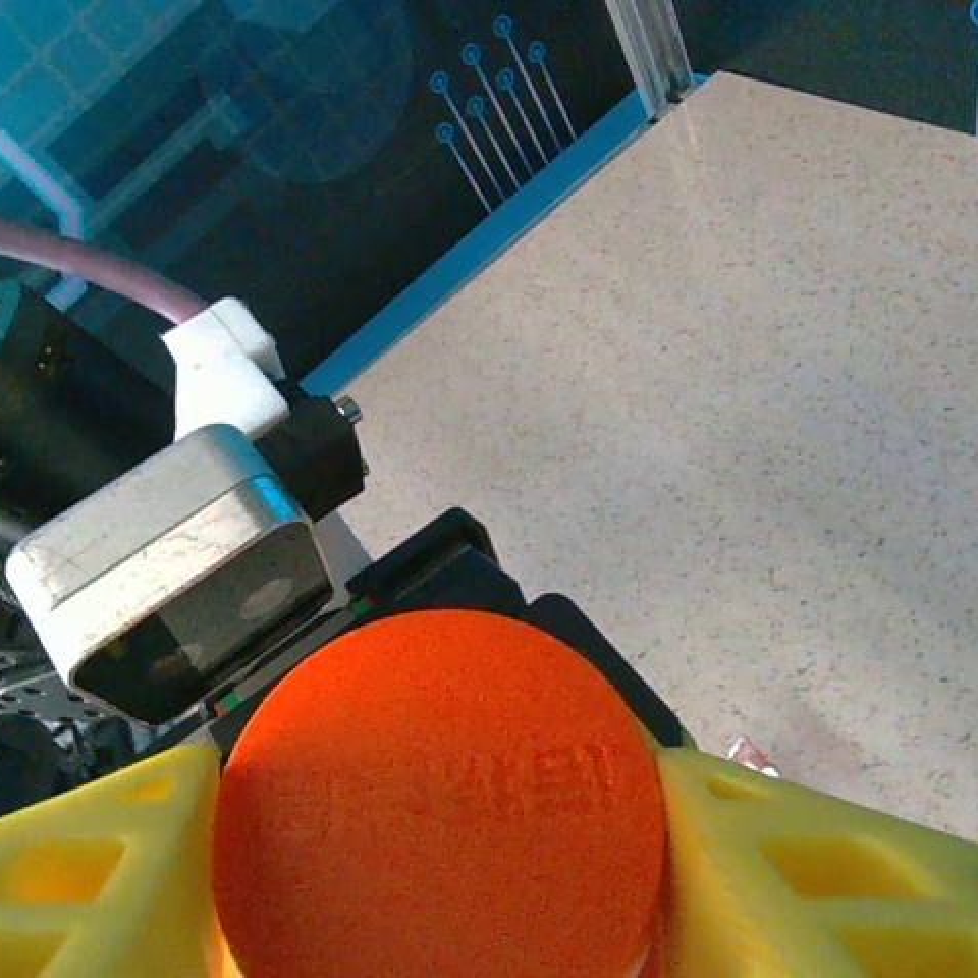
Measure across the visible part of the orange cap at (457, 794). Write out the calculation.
Physical span: about 4.5 cm
Endpoints: (221, 794), (661, 794)
Apparent span = 661 - 221 = 440 px
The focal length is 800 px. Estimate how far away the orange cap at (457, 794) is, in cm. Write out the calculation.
Depth = focal length * physical span / apparent span = 800 * 4.5 / 440 = 8.2 cm
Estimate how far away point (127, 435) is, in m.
0.200
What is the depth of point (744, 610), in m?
0.445
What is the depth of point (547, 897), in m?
0.074
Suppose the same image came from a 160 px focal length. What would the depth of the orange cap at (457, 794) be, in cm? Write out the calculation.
Depth = focal length * physical span / apparent span = 160 * 4.5 / 440 = 1.6 cm
